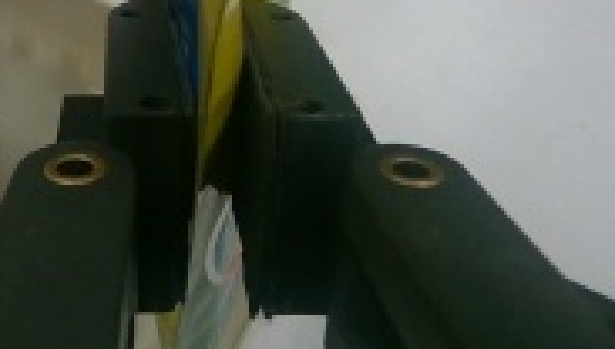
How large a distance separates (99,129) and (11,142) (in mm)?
205

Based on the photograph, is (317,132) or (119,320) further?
(317,132)

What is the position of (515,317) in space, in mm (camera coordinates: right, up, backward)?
(16, -11, -63)

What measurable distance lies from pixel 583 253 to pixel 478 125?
0.058m

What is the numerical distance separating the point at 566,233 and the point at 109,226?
24.6cm

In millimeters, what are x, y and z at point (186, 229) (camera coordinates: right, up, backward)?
(-14, -7, -87)

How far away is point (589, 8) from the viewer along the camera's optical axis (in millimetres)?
337

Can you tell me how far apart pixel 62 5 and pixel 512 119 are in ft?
0.595

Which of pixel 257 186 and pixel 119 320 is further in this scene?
pixel 257 186

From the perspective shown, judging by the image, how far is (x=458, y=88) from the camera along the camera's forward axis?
1.025 feet

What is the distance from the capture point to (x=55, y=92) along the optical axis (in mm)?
287

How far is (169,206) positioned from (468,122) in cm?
23.5

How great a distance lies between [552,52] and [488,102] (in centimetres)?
3.9

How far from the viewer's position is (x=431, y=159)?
0.274ft

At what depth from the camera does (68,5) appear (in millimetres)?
258

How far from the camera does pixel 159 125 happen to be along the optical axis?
8.2 centimetres

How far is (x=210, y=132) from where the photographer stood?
97mm

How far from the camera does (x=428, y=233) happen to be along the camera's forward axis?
72 mm

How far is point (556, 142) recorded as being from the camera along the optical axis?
0.305m

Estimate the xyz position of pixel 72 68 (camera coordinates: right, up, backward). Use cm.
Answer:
(-9.6, 4.3, -28.7)
